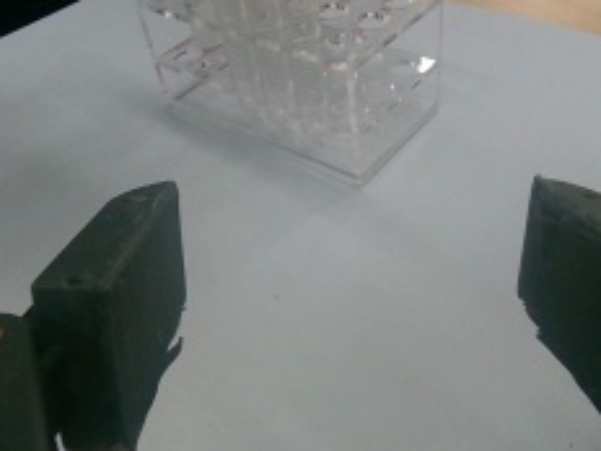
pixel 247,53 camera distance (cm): 29.3
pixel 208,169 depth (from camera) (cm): 31.9
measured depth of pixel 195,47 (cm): 34.2
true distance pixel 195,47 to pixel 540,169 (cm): 21.0
